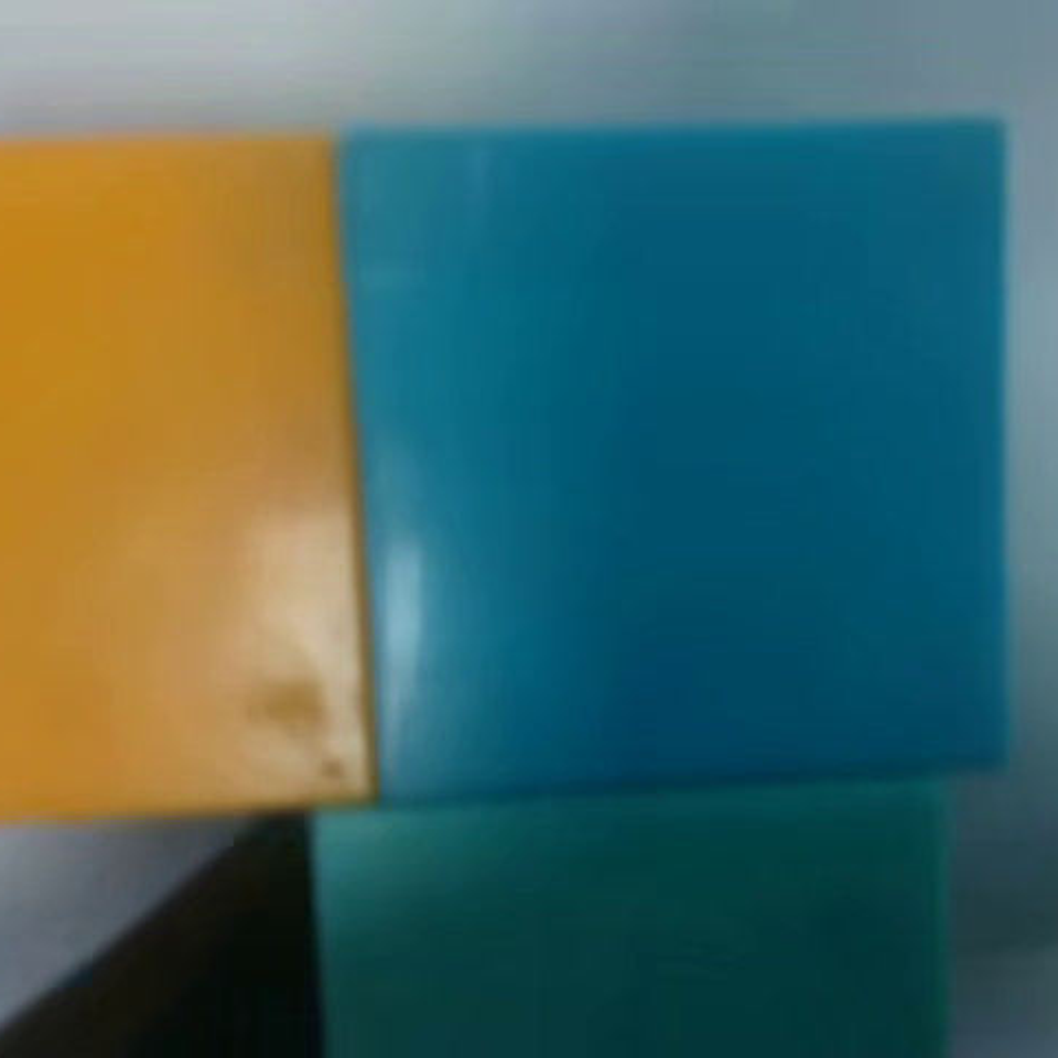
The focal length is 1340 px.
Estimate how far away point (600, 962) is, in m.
0.09
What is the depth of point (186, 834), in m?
0.12
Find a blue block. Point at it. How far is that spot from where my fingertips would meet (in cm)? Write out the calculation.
Where the fingertips would meet: at (689, 865), depth ≈ 12.0 cm
Blue block: at (679, 373), depth ≈ 8.3 cm
Forward = object depth - fingertip depth = 8.3 - 12.0 = -3.7 cm
Right of the fingertips ≈ -0.1 cm
Down from the fingertips ≈ -4.0 cm
Distance = sqrt(forward^2 + right^2 + down^2) = sqrt((-3.7)^2 + (-0.1)^2 + (-4.0)^2) = 5.4 cm
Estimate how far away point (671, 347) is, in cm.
8.2
